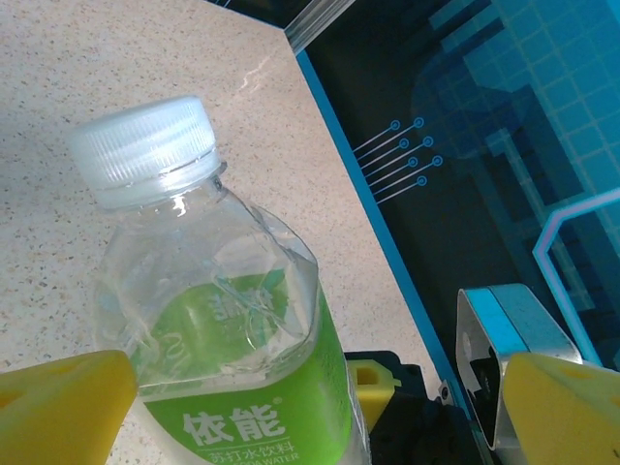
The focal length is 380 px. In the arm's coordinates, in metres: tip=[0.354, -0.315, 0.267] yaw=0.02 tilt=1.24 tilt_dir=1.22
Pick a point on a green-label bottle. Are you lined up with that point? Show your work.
Green-label bottle: pixel (233, 329)
Spot straight below the gripper: (32, 439)
Offset right in the image ≈ -0.022 m (measured parallel to the ground, though from here the point appears right of the landing spot)
Offset up in the image ≈ 0.005 m
Image right, in the arm's axes = (cos(yaw), sin(yaw)) = (cos(0.02), sin(0.02)) = (1.000, 0.020)
Image up, in the arm's axes = (-sin(yaw), cos(yaw)) = (-0.020, 1.000)
Move = offset right × image right + offset up × image up = -0.022 × (1.000, 0.020) + 0.005 × (-0.020, 1.000) = (-0.022, 0.005) m
Target = tip + move = (0.354, -0.315) + (-0.022, 0.005) = (0.332, -0.310) m
Distance to move = √((-0.022)² + 0.005²) = 0.023 m
Lined up (within 0.02 m)? 0.023 ≥ 0.02, so no
